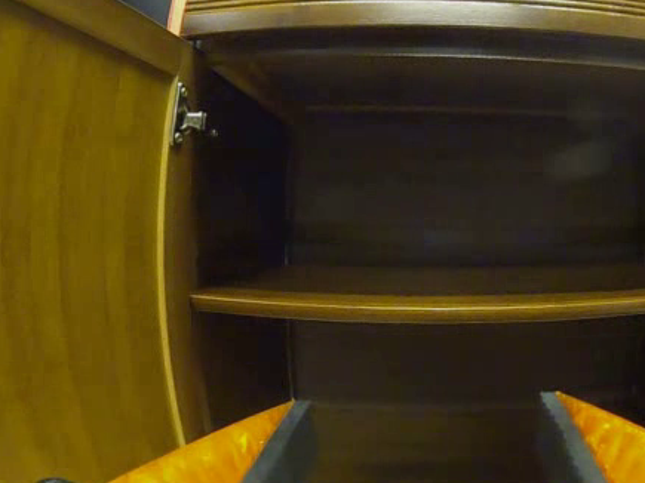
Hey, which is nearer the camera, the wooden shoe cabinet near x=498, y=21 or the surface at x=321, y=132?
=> wooden shoe cabinet near x=498, y=21
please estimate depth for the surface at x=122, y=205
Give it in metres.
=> 0.305
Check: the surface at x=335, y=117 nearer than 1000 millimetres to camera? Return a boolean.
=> True
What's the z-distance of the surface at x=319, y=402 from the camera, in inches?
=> 27.9
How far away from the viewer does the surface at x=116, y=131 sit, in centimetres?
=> 28.8
